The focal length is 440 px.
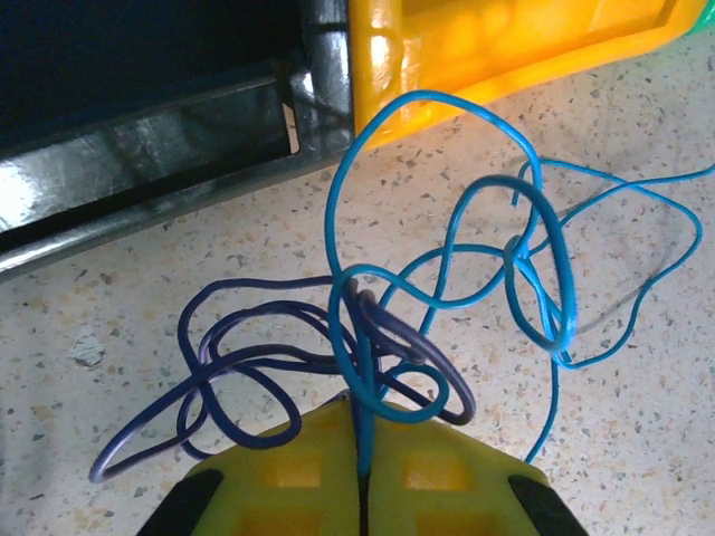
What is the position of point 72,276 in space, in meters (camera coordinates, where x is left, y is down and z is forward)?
(0.077, 0.002, 0.116)

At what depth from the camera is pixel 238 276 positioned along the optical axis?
12.7cm

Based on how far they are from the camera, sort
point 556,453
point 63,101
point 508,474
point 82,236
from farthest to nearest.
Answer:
point 556,453 → point 63,101 → point 82,236 → point 508,474

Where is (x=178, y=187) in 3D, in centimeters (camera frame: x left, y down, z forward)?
(3.9, -1.7, 9.4)

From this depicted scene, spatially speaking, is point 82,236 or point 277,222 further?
point 277,222

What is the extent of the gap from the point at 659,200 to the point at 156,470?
0.200 meters

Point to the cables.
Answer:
(447, 302)

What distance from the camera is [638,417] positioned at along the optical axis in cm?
16.2

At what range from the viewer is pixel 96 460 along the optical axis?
0.370 feet

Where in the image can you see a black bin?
(135, 88)

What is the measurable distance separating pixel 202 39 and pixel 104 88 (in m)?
0.031

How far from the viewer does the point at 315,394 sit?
13.1 centimetres

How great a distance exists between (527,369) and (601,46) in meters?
0.103

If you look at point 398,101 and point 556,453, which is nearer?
point 398,101

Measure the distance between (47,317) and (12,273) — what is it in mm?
30

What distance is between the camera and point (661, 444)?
0.537ft

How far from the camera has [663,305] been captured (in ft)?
0.550

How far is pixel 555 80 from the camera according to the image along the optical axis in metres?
0.161

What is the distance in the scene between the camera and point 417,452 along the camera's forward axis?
7.0cm
